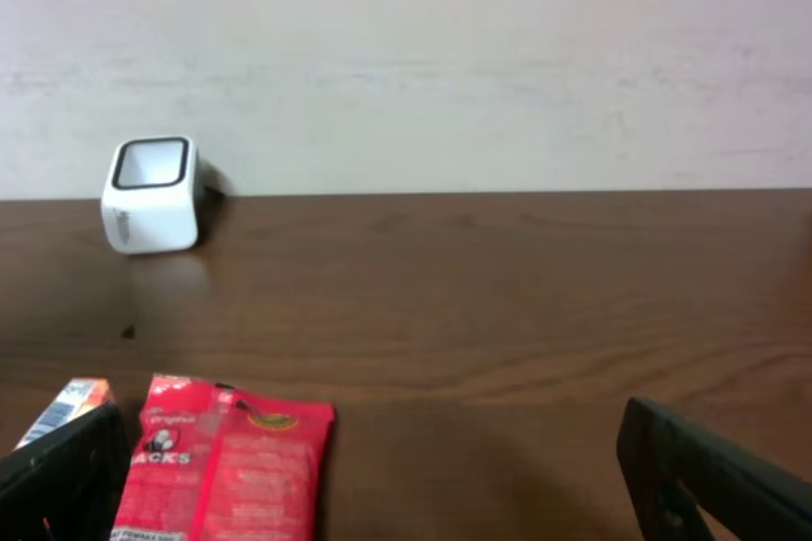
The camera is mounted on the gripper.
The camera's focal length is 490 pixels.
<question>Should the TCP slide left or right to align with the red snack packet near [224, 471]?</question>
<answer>left</answer>
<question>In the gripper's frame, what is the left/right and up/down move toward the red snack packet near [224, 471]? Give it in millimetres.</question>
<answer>69 left / 117 down</answer>
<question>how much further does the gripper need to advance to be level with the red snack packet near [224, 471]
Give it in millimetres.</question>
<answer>102</answer>
